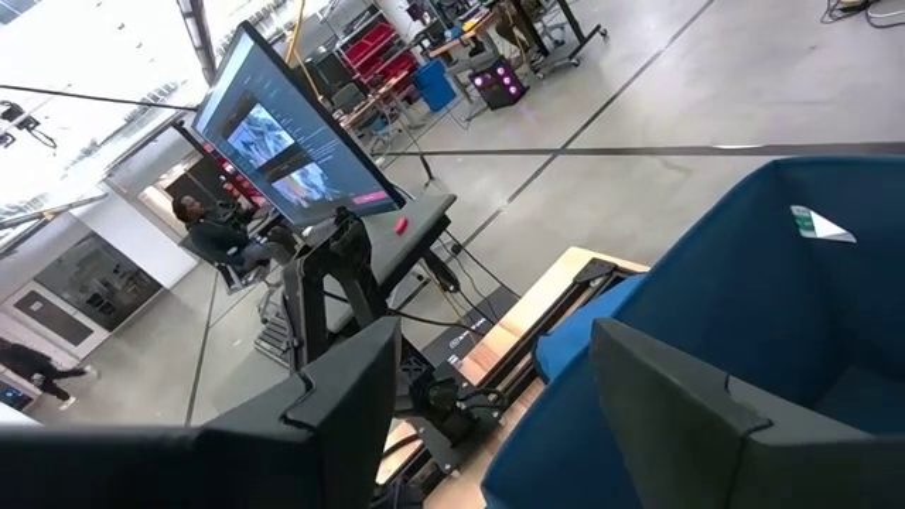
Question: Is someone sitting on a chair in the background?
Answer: Yes, a person in dark clothes is sitting on a chair on the left.

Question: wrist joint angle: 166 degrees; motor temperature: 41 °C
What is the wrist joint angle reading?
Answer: 166 degrees

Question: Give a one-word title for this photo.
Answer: Workshop

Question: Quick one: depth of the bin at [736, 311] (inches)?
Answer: 16.9 in

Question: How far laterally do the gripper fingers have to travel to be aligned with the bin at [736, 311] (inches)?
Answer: right by 10.0 in

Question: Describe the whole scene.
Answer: A tilted view of a large indoor workspace with a smooth grey floor and bright overhead lighting. Two dark gripper fingers reach in from the bottom, with a blue fabric container on the right and a monitor on the left. Desks, equipment and people are visible in the background.

